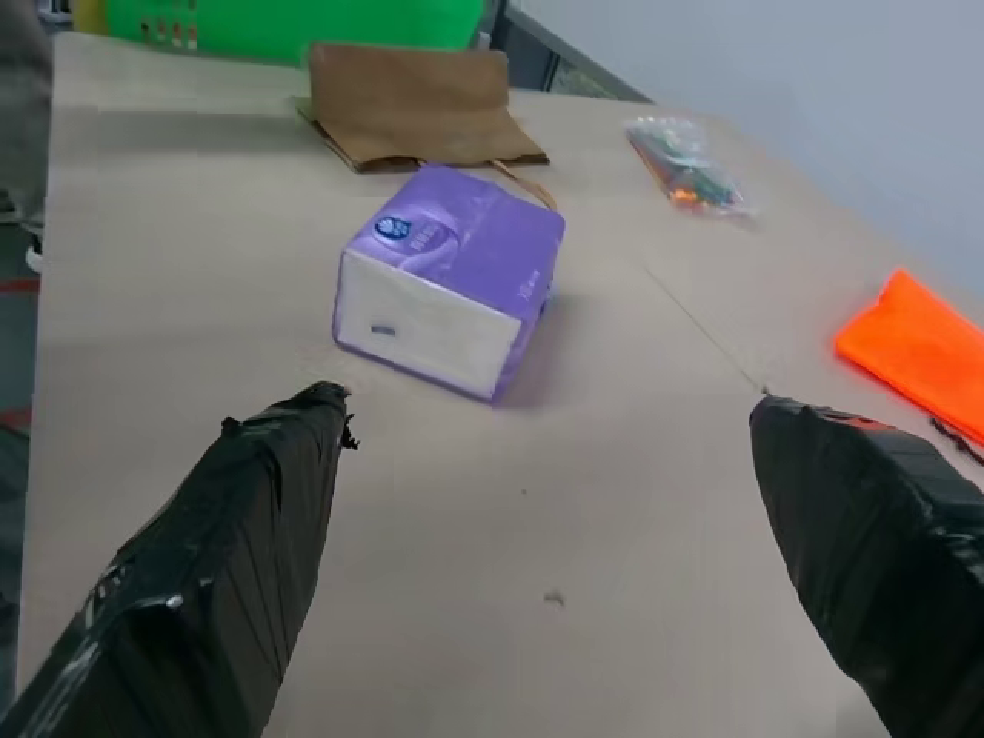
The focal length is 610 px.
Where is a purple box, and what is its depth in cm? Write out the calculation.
Position in the image: (446, 277)
Edges: (352, 240), (541, 312)
Span in the image = √((541 - 352)² + (312 - 240)²) = 202 px
True span ≈ 9.0 cm
Depth = focal length · true span / span in the image = 610 · 9.0 / 202 = 27.2 cm
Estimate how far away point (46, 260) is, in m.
0.292
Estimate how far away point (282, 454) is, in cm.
7.4
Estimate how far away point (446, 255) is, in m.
0.278
